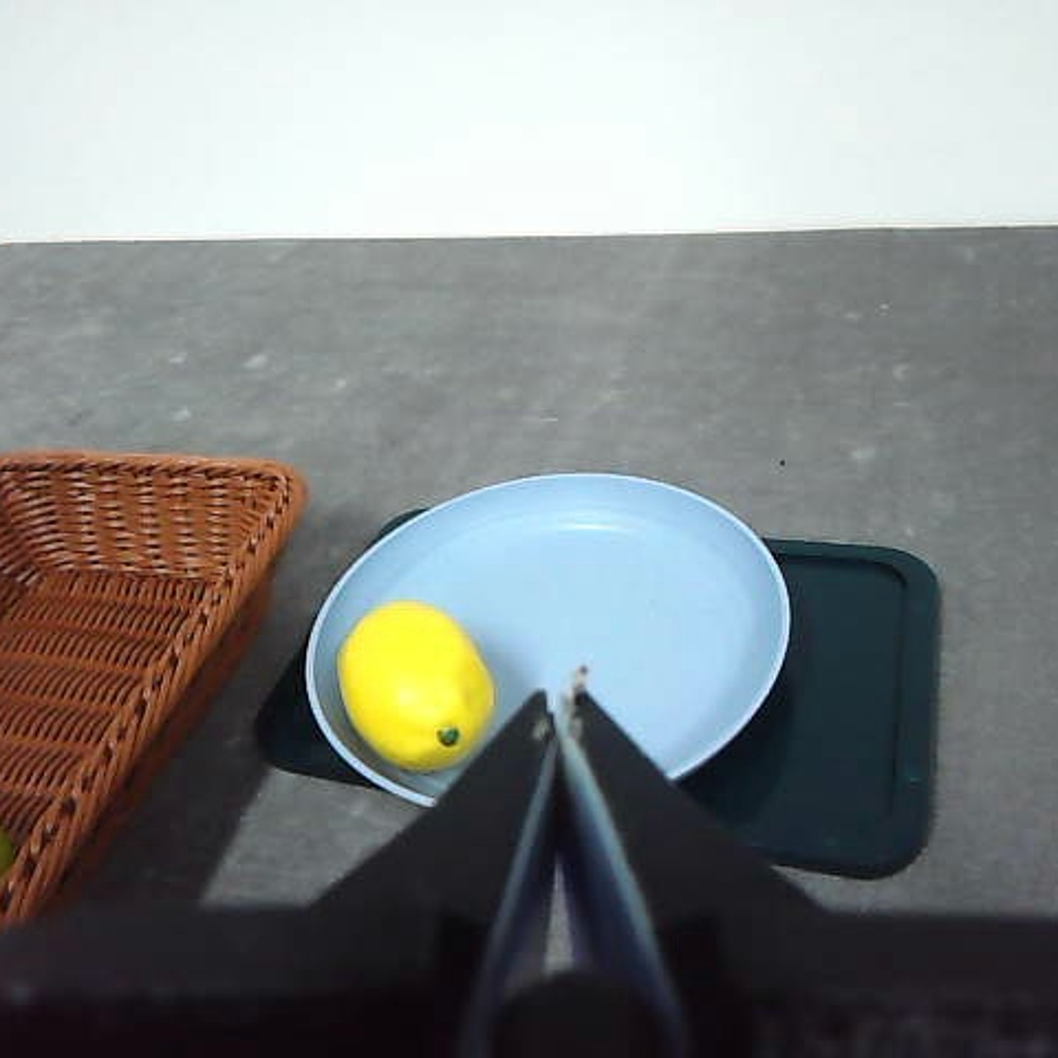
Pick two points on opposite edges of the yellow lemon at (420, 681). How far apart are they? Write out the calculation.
Actual size ≈ 5.3 cm
Opposite edges: (362, 739), (467, 635)
Apparent size = sqrt((467 - 362)^2 + (739 - 635)^2) = 148 px
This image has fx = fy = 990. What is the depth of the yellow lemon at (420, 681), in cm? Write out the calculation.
Distance = focal length * actual size / apparent size = 990 * 5.3 / 148 = 35.5 cm
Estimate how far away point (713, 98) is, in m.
0.69
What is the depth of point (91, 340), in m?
0.74
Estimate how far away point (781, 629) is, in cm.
38.2
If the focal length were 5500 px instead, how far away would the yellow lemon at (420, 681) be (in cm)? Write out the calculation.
Distance = focal length * actual size / apparent size = 5500 * 5.3 / 148 = 197.0 cm
